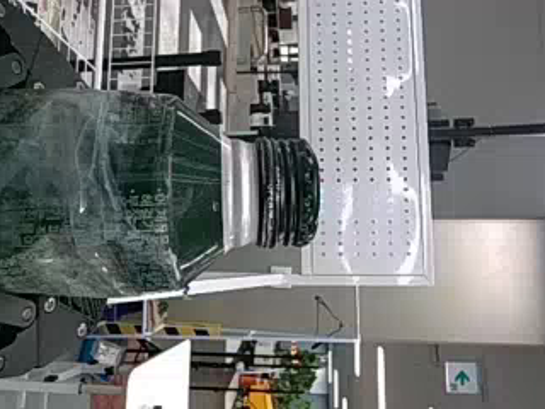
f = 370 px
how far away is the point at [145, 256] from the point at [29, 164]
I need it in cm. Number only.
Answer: 3.6
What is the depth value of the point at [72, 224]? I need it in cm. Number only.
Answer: 8.4
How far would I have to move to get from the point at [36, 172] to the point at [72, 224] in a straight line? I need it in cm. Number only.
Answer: 1.5
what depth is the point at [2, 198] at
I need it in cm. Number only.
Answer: 8.4
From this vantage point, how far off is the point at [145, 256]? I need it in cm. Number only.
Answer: 8.9
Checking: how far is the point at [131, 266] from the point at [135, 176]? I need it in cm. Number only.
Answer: 2.3
